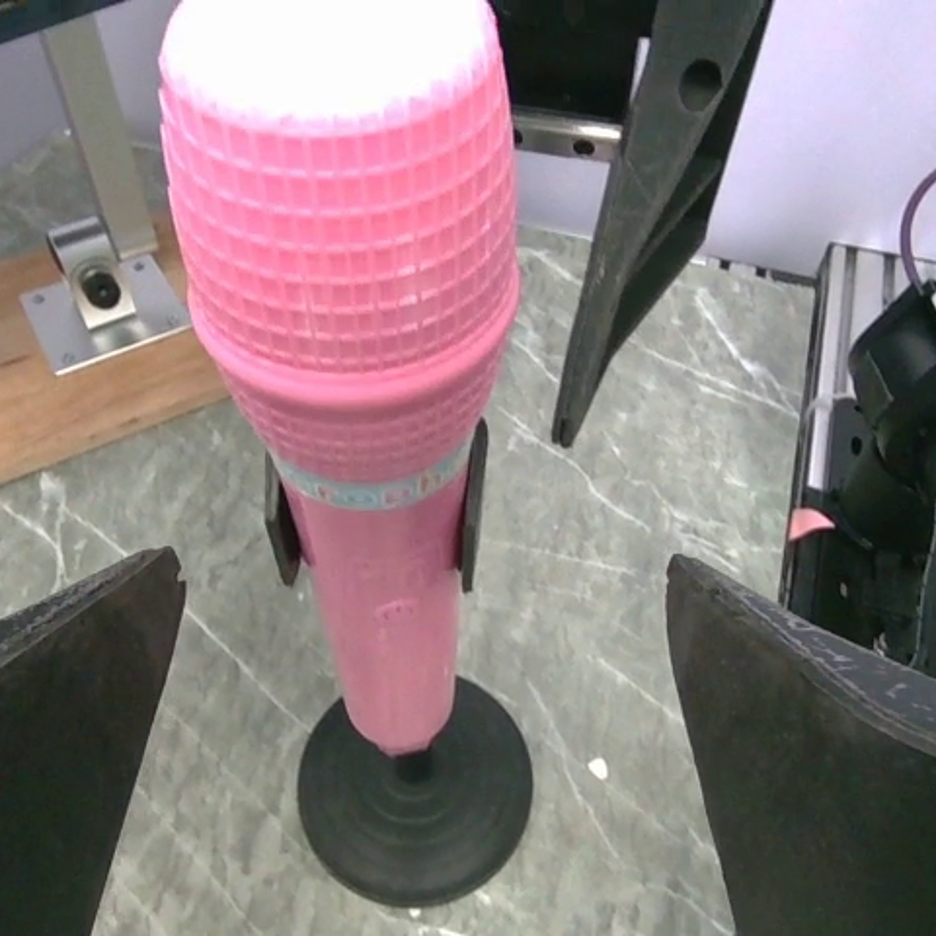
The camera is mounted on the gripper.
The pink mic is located 8 centimeters from the end effector's fingertips.
